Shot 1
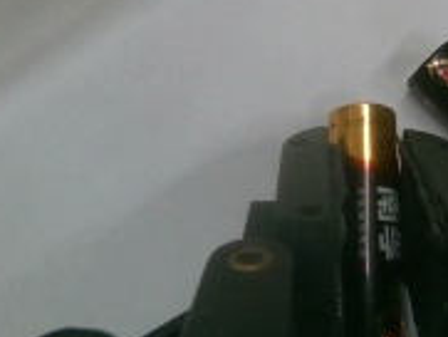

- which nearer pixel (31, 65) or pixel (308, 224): pixel (308, 224)
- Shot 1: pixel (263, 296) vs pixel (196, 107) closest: pixel (263, 296)
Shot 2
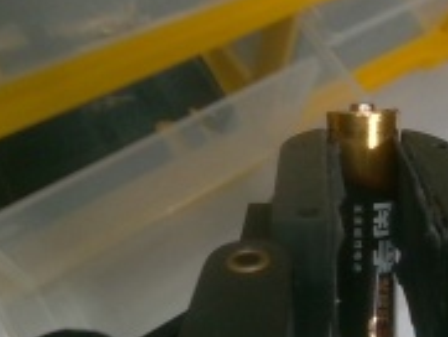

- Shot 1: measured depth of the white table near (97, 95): 0.121 m
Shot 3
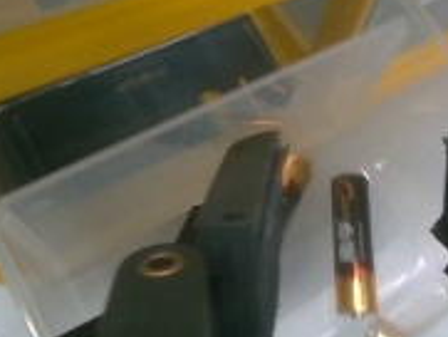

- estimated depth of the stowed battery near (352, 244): 0.183 m
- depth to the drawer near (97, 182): 0.136 m
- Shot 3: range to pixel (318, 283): 0.214 m
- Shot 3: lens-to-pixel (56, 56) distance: 0.112 m
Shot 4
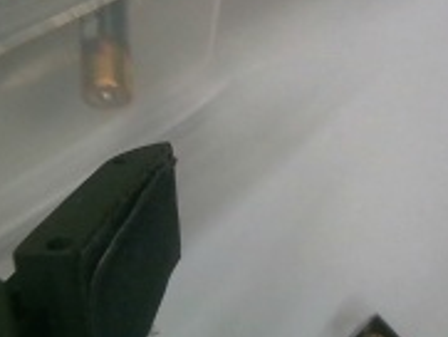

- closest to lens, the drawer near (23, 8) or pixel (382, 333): the drawer near (23, 8)
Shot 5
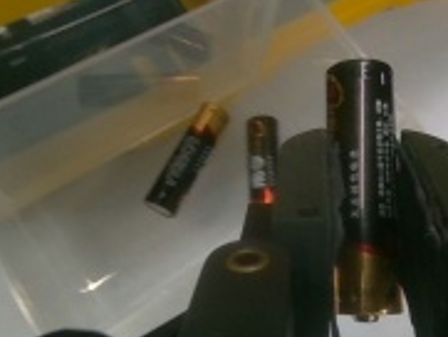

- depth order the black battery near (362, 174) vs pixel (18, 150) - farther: pixel (18, 150)
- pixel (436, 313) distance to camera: 0.072 m
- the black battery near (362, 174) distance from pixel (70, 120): 0.123 m
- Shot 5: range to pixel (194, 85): 0.218 m
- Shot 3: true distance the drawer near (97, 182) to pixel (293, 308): 0.106 m
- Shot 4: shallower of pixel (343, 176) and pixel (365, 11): pixel (343, 176)
